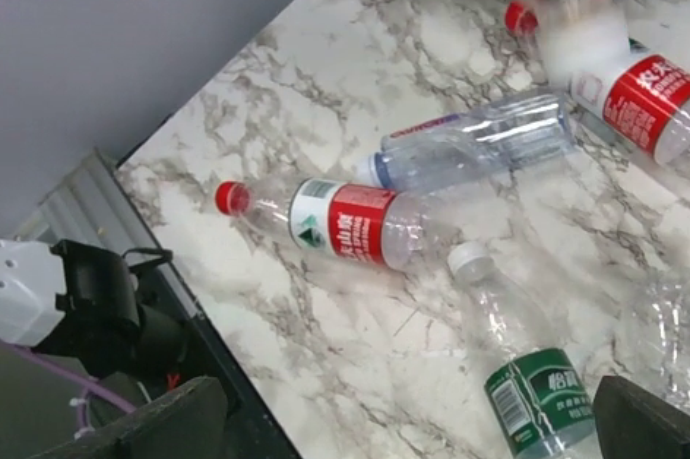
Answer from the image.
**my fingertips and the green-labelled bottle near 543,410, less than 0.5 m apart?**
yes

